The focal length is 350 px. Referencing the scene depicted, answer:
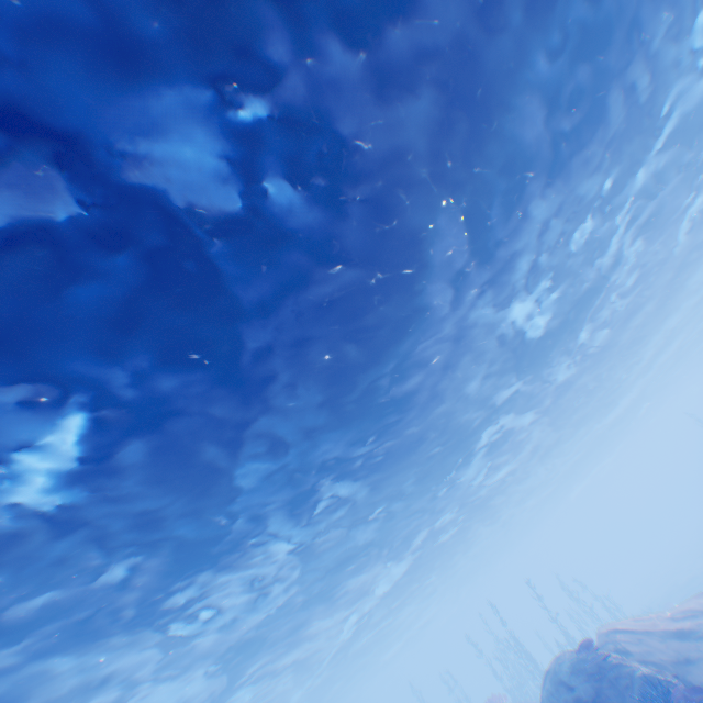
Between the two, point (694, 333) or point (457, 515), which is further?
point (694, 333)

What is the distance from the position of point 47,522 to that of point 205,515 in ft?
12.7

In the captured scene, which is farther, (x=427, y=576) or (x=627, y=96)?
(x=427, y=576)

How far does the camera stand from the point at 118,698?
558 inches

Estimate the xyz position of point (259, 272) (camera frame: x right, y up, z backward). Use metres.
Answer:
(-1.89, 1.62, -7.25)

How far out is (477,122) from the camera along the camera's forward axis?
804 centimetres

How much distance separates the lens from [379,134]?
22.9ft

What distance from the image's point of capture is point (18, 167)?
15.2 feet

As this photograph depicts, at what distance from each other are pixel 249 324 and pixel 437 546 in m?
28.5

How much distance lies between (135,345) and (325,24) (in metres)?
6.37

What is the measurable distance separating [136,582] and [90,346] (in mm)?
8606

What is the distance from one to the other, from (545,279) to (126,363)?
14.1 m

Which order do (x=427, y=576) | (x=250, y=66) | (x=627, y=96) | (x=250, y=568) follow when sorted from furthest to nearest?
(x=427, y=576) > (x=250, y=568) > (x=627, y=96) > (x=250, y=66)

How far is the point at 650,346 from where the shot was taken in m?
29.8

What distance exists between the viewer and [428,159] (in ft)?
25.9

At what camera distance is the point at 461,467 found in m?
21.0

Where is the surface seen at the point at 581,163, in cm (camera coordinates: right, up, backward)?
(714, 585, -1091)

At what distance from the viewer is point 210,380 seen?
807 cm

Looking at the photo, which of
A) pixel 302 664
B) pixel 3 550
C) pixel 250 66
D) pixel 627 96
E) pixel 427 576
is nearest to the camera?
pixel 250 66

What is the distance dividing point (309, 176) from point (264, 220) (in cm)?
120

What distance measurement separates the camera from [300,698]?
33.4 metres

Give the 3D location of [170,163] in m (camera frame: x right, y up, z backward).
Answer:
(-2.81, 2.92, -5.46)

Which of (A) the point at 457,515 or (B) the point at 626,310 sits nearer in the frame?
(B) the point at 626,310
